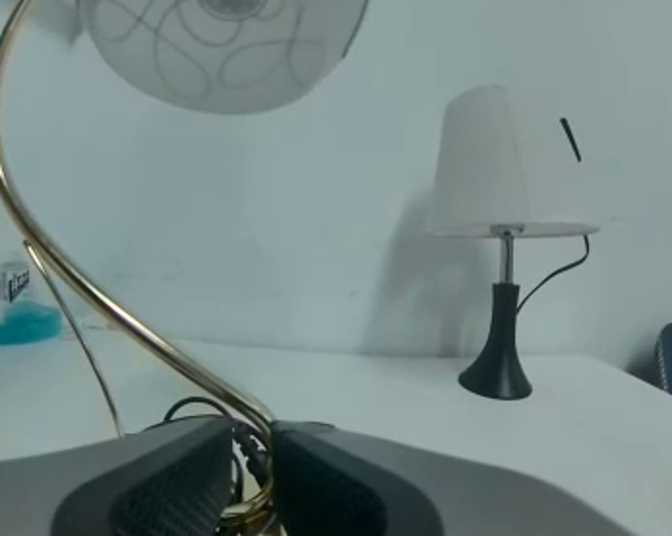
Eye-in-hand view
Query: what is the distance from camera to the surface at (423, 194) minus the distance to the surface at (490, 128)
Roughly is fine.
Result: Just about 179 millimeters.
Query: How far does the camera sit from the surface at (427, 117)? Roughly is fine.
Result: That's 471 millimeters.
Query: Along the viewing direction, how far away is the surface at (337, 312)? Roughly is fine.
Result: Roughly 490 millimeters.
